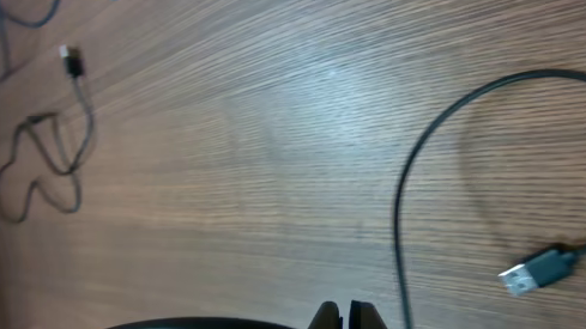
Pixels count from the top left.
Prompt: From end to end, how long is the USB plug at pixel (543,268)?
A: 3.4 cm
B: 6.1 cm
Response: A: 3.4 cm

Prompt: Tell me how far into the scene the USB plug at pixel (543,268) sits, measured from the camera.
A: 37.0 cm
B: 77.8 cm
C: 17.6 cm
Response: C: 17.6 cm

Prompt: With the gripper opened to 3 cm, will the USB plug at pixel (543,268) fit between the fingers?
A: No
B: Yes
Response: B: Yes

